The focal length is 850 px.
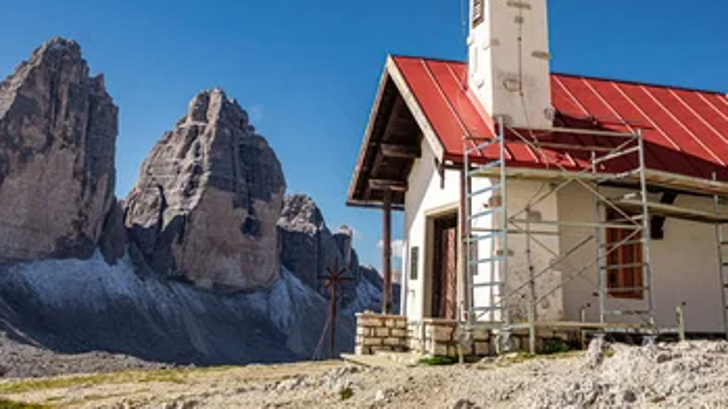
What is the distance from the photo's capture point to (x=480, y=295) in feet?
58.8

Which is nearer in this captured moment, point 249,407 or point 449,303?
point 249,407

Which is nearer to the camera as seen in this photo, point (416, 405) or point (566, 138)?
point (416, 405)

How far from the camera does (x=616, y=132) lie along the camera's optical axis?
19506 mm

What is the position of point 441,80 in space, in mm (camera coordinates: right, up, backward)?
(1876, 3028, -20641)

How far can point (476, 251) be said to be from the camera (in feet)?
60.1

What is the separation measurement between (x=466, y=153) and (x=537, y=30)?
4430 millimetres

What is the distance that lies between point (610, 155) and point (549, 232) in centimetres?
197

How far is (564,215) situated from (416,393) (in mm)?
8365

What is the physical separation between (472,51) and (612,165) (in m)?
4.33

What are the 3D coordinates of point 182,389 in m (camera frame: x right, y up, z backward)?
(-3.53, -3.58, -16.57)

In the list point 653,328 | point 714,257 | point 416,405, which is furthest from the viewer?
point 714,257

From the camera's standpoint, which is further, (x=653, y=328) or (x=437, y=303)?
(x=437, y=303)

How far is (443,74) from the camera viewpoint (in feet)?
69.0

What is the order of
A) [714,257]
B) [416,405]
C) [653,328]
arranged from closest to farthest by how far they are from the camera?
[416,405], [653,328], [714,257]

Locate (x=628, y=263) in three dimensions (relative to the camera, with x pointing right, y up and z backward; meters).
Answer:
(5.71, -1.27, -18.64)

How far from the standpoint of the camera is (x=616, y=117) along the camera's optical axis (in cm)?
2100

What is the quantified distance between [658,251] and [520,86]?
15.7 ft

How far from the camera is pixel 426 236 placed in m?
21.0

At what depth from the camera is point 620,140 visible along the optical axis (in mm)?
19645

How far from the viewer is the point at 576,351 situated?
15.8 metres

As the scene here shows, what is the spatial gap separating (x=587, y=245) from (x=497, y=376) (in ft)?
24.6

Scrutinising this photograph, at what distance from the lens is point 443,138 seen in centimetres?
1780
